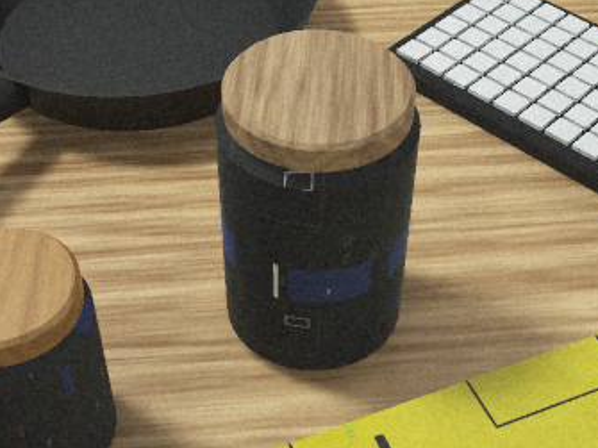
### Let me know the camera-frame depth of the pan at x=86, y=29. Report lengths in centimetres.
71.8

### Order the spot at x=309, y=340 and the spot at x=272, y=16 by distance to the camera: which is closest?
spot at x=309, y=340

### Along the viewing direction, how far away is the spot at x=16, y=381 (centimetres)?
41.1

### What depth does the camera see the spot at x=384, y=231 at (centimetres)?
46.2

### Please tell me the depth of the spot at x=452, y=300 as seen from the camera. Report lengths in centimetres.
55.5

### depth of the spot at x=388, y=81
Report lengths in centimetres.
44.9

